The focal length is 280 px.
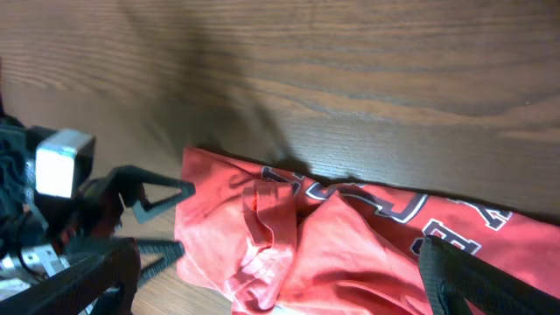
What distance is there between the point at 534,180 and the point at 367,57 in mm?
168

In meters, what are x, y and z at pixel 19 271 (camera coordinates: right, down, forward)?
(-0.208, 0.093, 0.227)

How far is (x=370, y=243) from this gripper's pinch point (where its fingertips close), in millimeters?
183

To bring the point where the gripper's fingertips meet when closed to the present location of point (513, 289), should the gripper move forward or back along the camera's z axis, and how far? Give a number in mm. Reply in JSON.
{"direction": "back", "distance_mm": 32}

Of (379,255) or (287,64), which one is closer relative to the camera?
(379,255)

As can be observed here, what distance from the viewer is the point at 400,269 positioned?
9.58 inches

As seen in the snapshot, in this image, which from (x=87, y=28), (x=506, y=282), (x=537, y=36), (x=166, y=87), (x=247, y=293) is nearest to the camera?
(x=506, y=282)

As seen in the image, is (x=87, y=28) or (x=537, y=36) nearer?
(x=537, y=36)

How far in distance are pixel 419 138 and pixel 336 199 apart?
92 mm

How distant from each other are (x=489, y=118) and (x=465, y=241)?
0.341ft

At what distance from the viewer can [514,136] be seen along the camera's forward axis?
8.76 inches

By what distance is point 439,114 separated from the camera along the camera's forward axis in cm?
24.3

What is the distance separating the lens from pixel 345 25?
0.870 feet

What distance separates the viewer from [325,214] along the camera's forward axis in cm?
27.1

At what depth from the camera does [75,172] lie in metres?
0.216

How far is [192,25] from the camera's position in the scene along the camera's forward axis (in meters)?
0.341

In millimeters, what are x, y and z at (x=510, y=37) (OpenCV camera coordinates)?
(178, -91, 215)

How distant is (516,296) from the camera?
61 millimetres

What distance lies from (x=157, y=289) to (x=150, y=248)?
0.288m

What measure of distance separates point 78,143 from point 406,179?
0.925 feet

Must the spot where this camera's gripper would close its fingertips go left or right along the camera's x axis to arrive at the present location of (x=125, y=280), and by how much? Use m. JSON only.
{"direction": "left", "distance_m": 0.046}

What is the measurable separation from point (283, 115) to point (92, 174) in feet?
1.220

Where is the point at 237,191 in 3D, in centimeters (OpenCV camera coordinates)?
(-4.5, 3.9, 32.1)

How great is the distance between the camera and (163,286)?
1.455 ft

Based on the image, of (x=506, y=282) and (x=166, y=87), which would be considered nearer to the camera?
(x=506, y=282)

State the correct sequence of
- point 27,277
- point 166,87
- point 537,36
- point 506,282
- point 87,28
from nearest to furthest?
point 506,282, point 537,36, point 27,277, point 166,87, point 87,28

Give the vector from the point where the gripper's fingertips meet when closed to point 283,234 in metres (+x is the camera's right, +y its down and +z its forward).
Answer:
(0.007, 0.041, 0.180)
